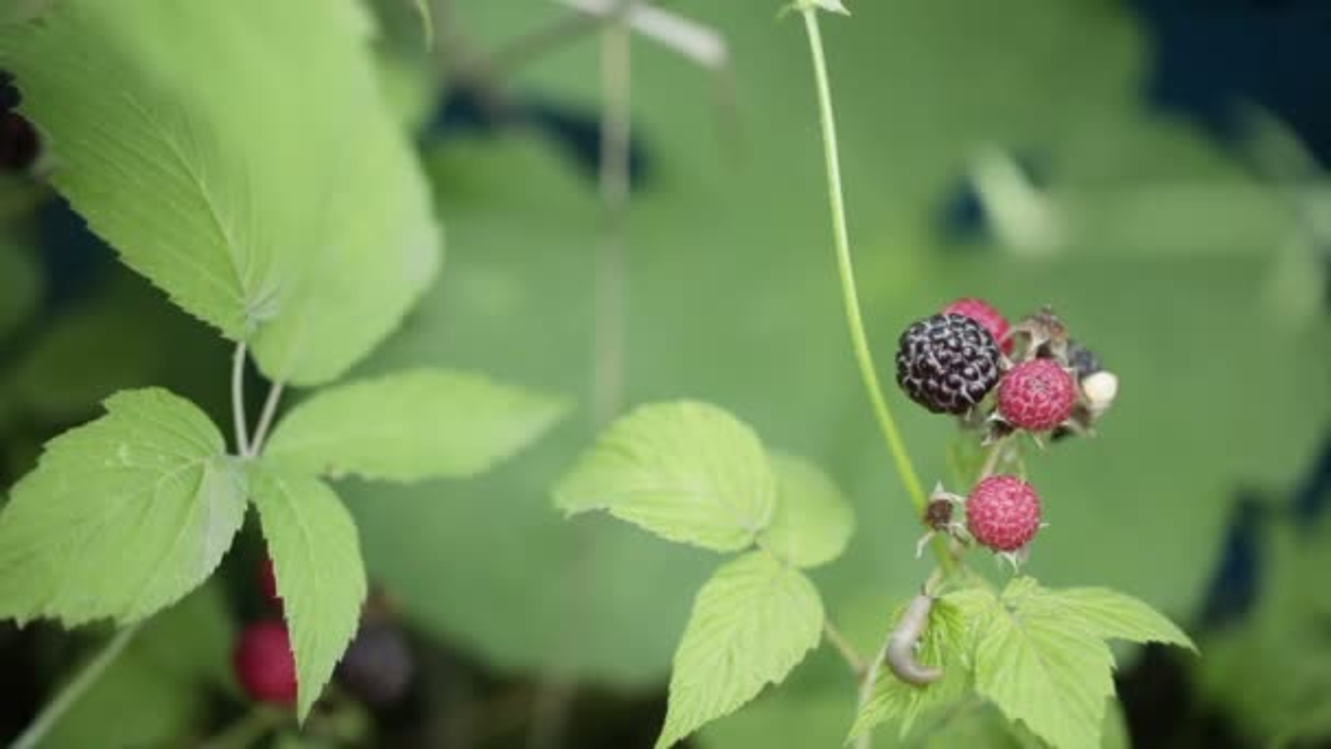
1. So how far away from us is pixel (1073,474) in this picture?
About 38 centimetres.
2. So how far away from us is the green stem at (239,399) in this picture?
About 25 centimetres.
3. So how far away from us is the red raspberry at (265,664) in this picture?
About 29 centimetres.
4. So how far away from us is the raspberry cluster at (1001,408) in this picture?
About 24 centimetres.
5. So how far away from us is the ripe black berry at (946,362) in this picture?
About 23 centimetres.
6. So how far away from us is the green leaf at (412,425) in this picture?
About 26 centimetres.
